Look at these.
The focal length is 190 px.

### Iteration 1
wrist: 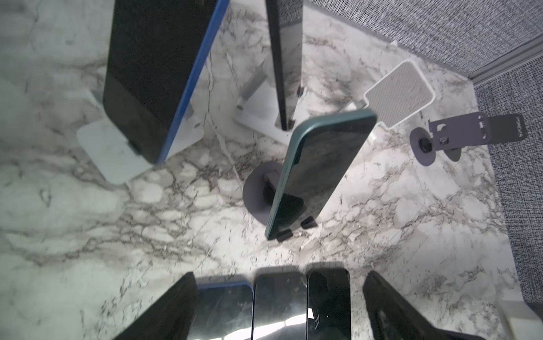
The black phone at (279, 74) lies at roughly 0.156 m from the camera.
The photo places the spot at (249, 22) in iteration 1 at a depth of 0.304 m.

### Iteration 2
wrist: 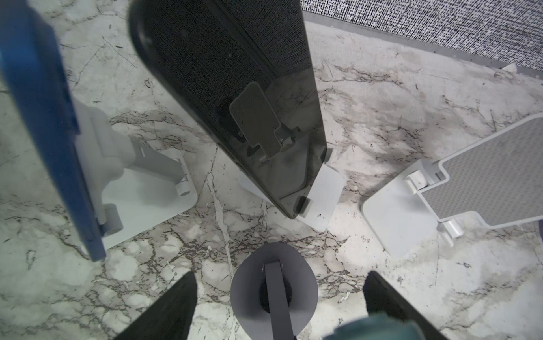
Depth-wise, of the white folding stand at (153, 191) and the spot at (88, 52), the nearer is the white folding stand at (153, 191).
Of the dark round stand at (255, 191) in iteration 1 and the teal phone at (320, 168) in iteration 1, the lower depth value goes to the teal phone.
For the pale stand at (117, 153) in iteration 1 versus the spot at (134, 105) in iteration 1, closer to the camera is the spot at (134, 105) in iteration 1.
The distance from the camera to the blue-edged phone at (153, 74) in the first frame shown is 0.130 m.
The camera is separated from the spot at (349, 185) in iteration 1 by 0.324 m.
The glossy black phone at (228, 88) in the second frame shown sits 0.070 m from the camera.
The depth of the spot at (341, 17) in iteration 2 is 0.309 m.
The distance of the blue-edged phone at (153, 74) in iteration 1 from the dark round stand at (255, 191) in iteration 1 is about 0.163 m.
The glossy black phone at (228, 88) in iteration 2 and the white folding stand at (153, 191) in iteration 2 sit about 0.172 m from each other.
